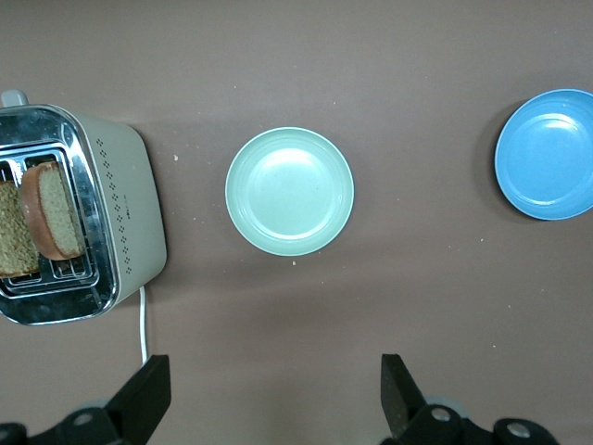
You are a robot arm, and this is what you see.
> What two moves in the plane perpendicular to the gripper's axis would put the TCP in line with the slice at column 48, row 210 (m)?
Left 0.246 meters / up 0.060 meters.
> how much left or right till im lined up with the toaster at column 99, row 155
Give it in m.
Left 0.223 meters.
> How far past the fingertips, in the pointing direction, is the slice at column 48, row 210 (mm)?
205 millimeters.
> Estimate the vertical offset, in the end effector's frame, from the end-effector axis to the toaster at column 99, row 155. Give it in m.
Up 0.123 meters.
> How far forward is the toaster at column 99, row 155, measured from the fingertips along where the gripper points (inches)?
10.3 inches.
